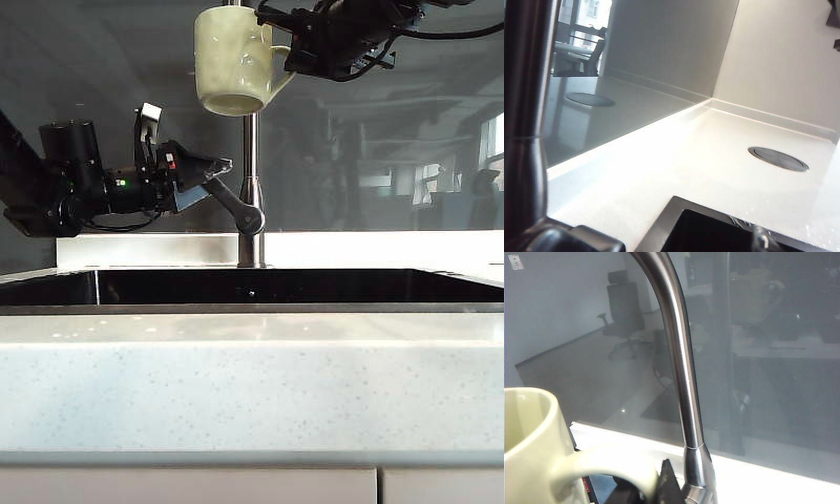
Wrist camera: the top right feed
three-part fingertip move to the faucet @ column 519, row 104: 3.0 in to the left, then 0.9 in up, then 2.6 in forward
